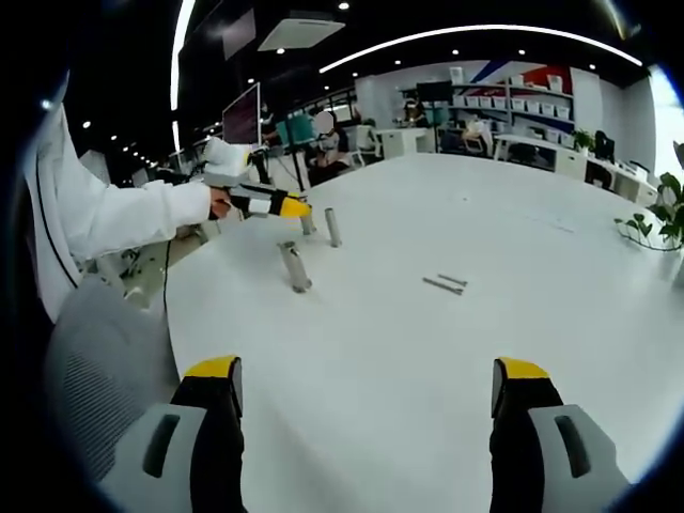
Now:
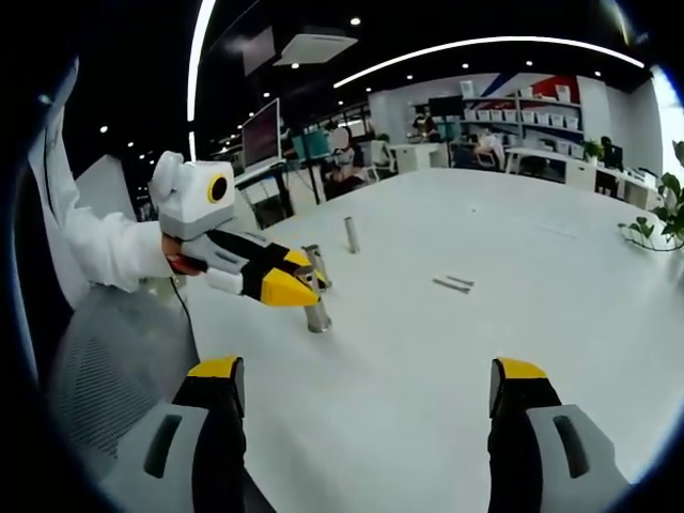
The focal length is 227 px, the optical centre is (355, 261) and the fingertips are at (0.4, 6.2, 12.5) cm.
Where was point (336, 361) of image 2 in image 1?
[327, 361]
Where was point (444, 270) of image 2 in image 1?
[435, 269]
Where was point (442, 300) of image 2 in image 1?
[433, 300]
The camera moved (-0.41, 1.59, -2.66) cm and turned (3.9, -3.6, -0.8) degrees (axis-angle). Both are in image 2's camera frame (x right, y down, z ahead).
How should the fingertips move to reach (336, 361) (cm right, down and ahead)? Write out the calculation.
In image 1: (327, 361)
Lens distortion: too large to triangulate
Estimated depth ≈ 20.7 cm
Right of the camera ≈ -1.9 cm
Down from the camera ≈ 9.8 cm
Offset = (right, down, depth) − fingertips = (-1.9, 9.8, 20.7) − (0.4, 6.2, 12.5) = (-2.3, 3.6, 8.2) cm
Would the fingertips close on that exact spot? no
